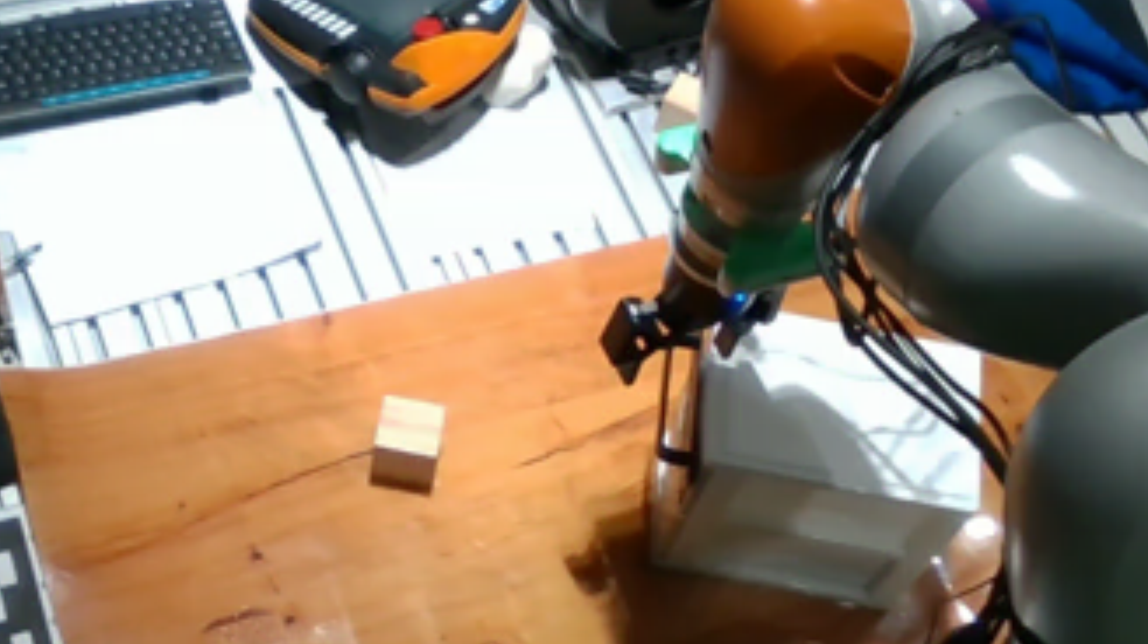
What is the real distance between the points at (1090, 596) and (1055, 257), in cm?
18.7
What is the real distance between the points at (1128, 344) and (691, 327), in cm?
53.9
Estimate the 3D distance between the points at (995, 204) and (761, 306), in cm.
48.2
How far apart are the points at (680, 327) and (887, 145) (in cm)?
37.4
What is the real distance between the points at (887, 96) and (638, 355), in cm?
34.0
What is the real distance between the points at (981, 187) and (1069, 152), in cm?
4.7
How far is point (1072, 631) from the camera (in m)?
0.785
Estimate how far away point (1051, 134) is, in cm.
83.9
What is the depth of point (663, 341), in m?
1.269
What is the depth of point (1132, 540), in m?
0.717
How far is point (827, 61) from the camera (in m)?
0.956
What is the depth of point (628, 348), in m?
1.265
